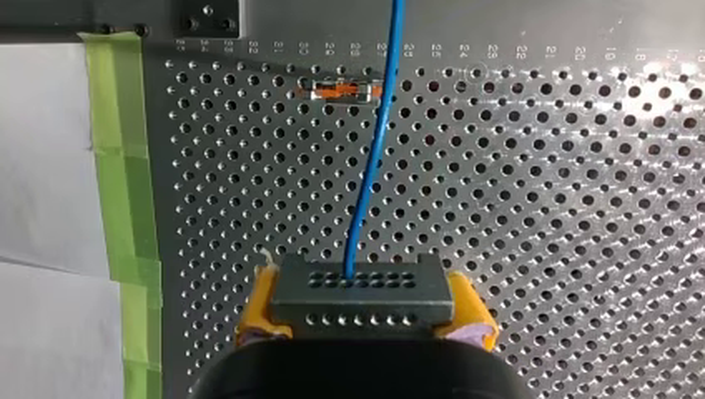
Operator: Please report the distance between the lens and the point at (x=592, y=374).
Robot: Maybe 16.3 inches.
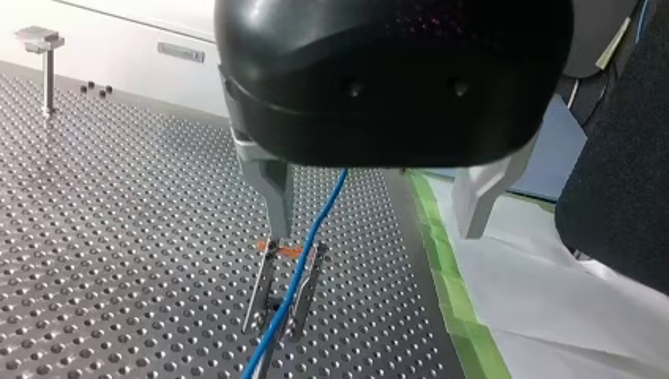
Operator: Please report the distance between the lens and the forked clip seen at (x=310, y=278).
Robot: Maybe 10.0 inches.
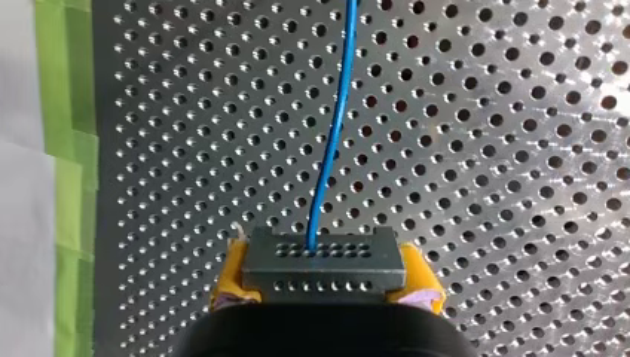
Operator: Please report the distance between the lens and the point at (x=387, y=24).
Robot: Maybe 11.2 inches.
